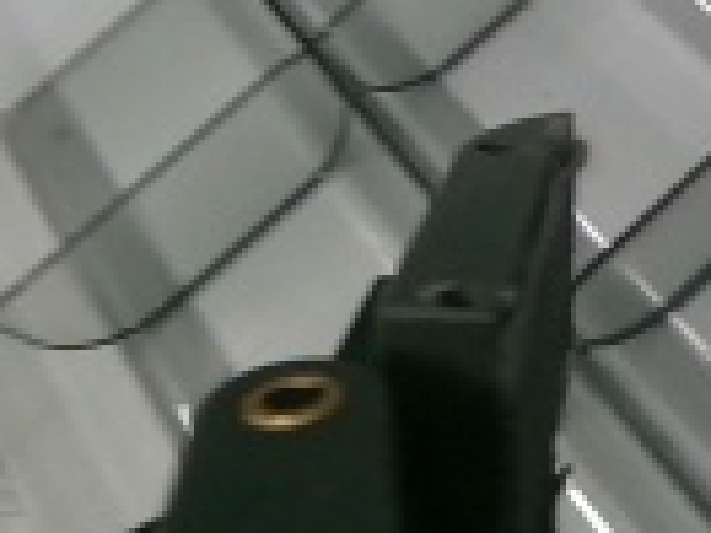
Estimate the distance from the camera to point (670, 379). Use inches. -> ~6.1 inches.
Distance, point (137, 201) to point (584, 358) in inches? -> ~2.7 inches.
in the picture how much farther away point (584, 45) is than point (315, 460)
Use inches. -> ~4.5 inches.
Work out how far point (137, 201) is from the camera's viewpoint. Use inches. -> ~7.2 inches.
Checking: how far is point (325, 158) from my camera right now in inches? -> ~7.6 inches.
From where this photo was taken, how far away is point (390, 218) in inches? -> ~7.3 inches.
